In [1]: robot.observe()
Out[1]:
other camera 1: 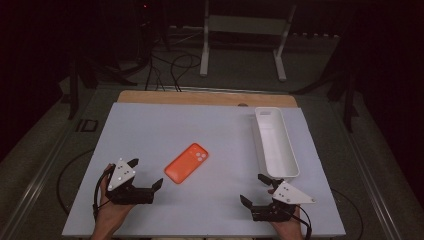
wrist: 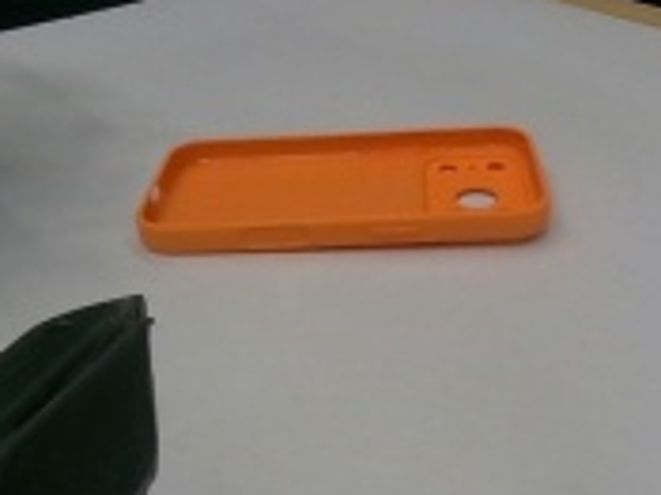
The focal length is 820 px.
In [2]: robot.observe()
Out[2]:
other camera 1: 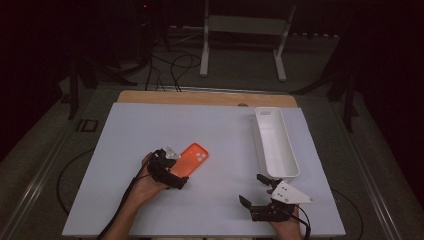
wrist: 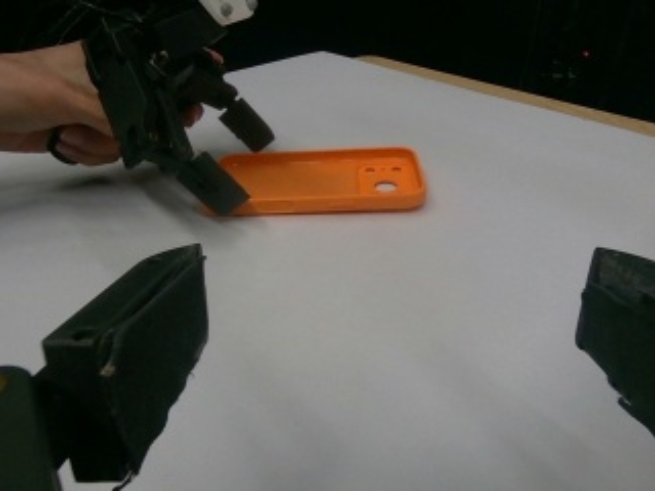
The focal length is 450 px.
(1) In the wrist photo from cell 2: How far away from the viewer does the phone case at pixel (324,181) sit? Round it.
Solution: 33 cm
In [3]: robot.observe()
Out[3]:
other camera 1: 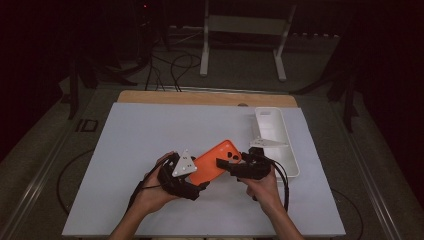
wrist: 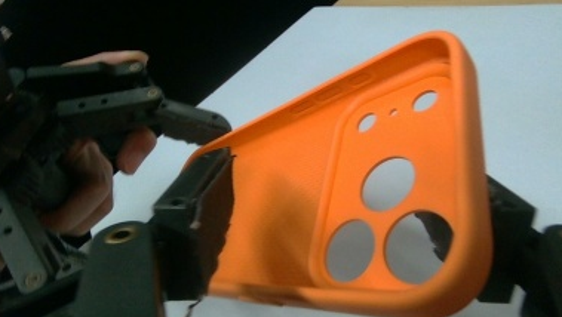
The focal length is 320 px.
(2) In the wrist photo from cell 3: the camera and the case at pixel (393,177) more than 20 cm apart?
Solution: yep
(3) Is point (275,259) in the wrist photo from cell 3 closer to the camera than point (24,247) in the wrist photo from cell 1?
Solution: yep
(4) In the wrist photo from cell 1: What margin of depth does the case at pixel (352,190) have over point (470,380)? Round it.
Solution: 10 cm
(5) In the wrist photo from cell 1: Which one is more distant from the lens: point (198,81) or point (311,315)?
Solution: point (198,81)
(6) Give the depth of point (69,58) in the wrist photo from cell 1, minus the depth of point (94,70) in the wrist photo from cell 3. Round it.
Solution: 34 cm
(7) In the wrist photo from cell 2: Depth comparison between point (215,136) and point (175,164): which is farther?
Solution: point (215,136)
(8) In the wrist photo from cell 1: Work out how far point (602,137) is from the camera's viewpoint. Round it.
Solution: 37 cm
